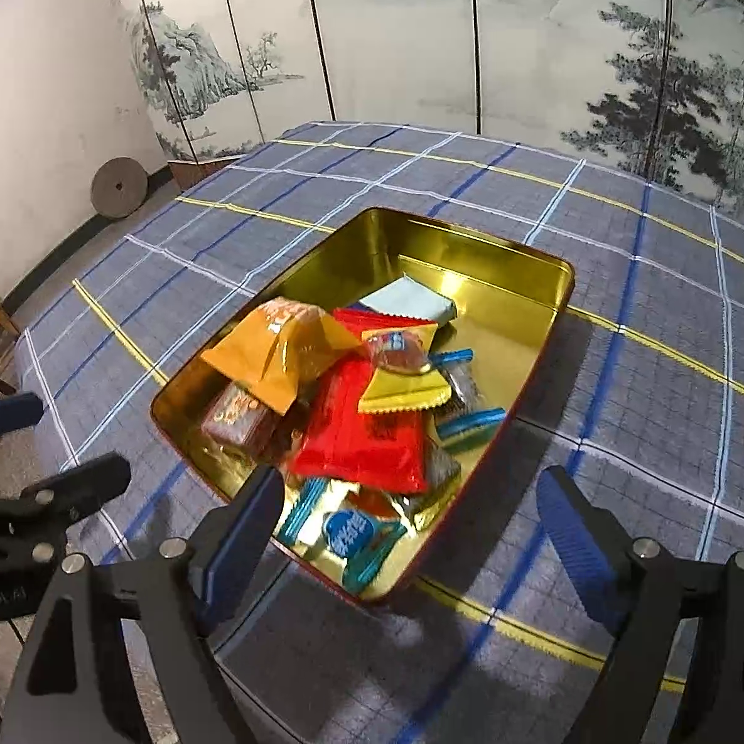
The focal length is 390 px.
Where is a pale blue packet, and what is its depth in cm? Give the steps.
Location: (413, 302)
Edge pixels: (375, 291), (456, 308)
Size in pixels = sqrt((456 - 375)**2 + (308 - 291)**2) = 83 px
True size ~ 5.9 cm
Distance from the camera = focal length * true size / size in pixels = 390 * 5.9 / 83 = 27.7 cm
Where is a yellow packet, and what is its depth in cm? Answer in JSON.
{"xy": [406, 396], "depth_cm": 17.3}
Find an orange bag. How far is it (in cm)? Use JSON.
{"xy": [277, 355], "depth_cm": 17.0}
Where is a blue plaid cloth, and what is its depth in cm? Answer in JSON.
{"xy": [699, 431], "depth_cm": 20.2}
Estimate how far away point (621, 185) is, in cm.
41.9
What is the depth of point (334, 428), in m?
0.175
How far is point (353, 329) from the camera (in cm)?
22.1
